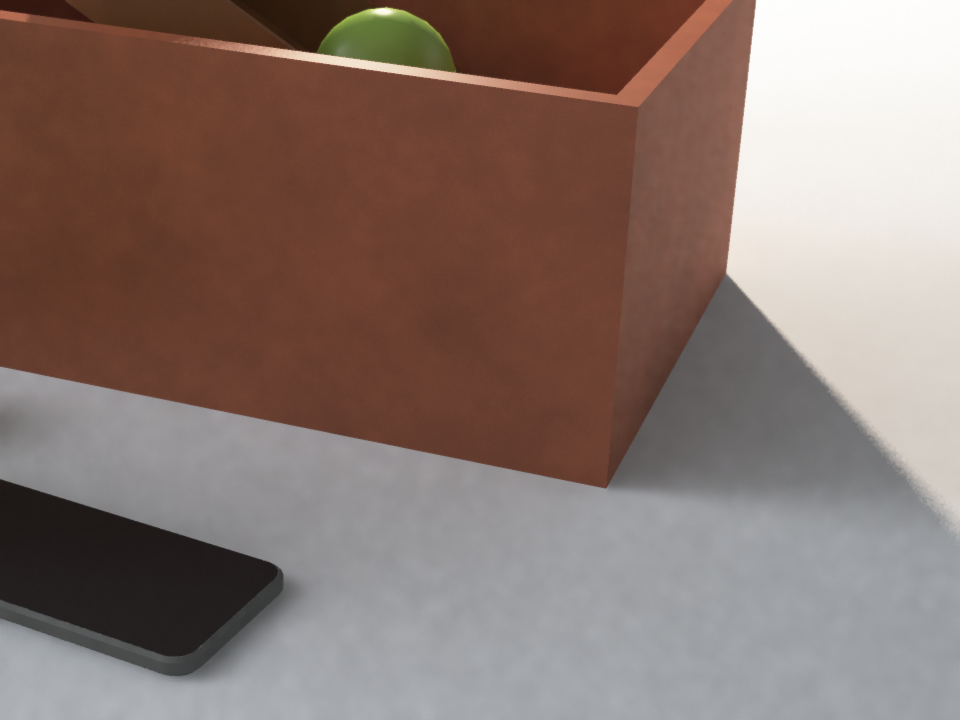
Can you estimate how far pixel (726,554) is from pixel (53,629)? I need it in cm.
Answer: 26.5 cm
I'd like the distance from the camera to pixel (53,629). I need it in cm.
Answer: 62.6 cm
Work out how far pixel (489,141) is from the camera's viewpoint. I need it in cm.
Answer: 69.6 cm
